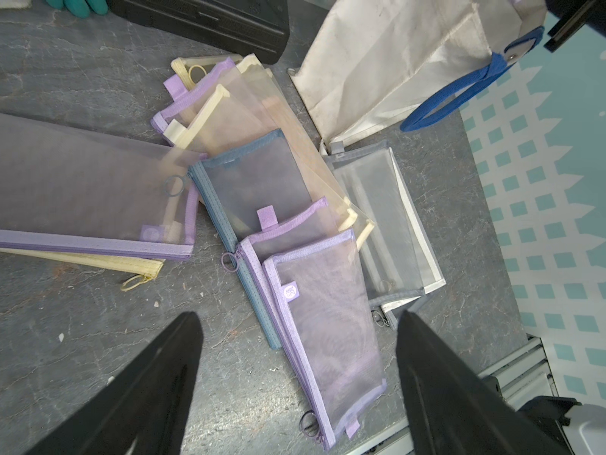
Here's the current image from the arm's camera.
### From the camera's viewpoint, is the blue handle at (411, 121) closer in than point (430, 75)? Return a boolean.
false

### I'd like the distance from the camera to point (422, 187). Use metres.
0.534 m

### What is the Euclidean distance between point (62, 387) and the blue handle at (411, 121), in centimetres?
50.2 cm

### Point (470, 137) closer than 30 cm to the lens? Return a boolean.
false

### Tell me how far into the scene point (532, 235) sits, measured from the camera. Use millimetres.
604 mm

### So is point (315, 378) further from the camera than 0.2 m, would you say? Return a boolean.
true

